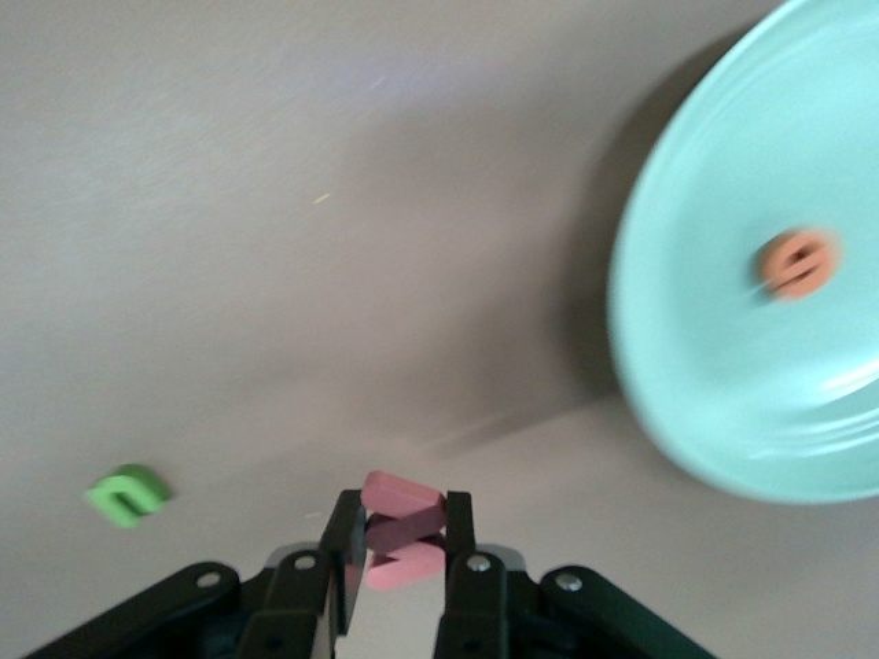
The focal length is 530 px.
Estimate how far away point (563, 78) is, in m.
0.182
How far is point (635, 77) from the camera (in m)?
0.183
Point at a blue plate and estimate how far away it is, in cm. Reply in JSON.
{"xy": [751, 387], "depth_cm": 22.2}
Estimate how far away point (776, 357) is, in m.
0.219
